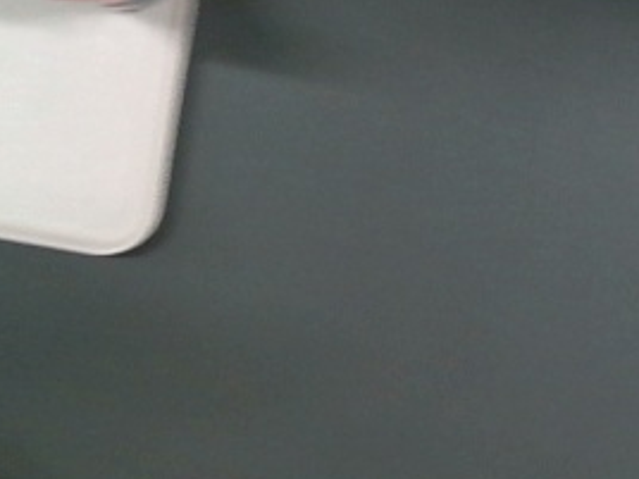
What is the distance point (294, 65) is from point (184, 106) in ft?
0.231

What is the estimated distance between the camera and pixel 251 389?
2.004 feet

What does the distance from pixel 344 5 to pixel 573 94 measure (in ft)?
0.496

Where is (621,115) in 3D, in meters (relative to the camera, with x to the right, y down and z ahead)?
(0.190, -0.079, 0.557)

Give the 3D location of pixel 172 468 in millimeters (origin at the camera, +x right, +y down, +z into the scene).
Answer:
(-90, 147, 625)

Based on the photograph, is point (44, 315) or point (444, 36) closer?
point (444, 36)

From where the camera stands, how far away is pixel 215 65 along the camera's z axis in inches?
22.64

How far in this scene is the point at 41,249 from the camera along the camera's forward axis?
60.5 centimetres

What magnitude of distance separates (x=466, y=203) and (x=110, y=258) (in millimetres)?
222

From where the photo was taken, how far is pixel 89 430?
62.4 cm

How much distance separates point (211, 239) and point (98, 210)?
68 mm

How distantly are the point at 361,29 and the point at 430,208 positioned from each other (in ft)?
0.388

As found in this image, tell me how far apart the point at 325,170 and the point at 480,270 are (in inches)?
4.59

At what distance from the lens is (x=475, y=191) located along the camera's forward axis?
22.62 inches

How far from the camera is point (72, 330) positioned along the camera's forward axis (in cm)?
61.3

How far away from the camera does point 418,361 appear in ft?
1.962

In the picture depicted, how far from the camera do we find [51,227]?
601 millimetres

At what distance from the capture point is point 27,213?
0.600m

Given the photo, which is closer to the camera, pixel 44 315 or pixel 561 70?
pixel 561 70

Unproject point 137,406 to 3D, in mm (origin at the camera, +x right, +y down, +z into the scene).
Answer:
(-111, 105, 619)
